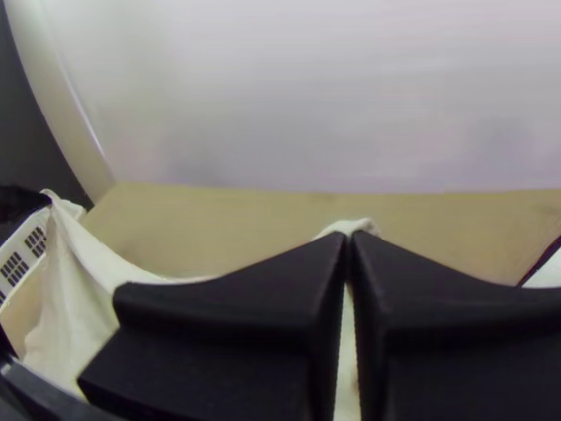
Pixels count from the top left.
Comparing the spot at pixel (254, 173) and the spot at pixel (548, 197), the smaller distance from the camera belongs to the spot at pixel (548, 197).
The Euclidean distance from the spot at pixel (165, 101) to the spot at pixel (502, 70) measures 69 centimeters.
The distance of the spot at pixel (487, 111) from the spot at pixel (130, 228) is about 65 centimeters.
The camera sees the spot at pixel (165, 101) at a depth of 73 centimeters.
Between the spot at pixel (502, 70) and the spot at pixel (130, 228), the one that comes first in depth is the spot at pixel (502, 70).
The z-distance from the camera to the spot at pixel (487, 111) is 40 centimeters.
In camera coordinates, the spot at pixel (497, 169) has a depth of 44 centimeters.
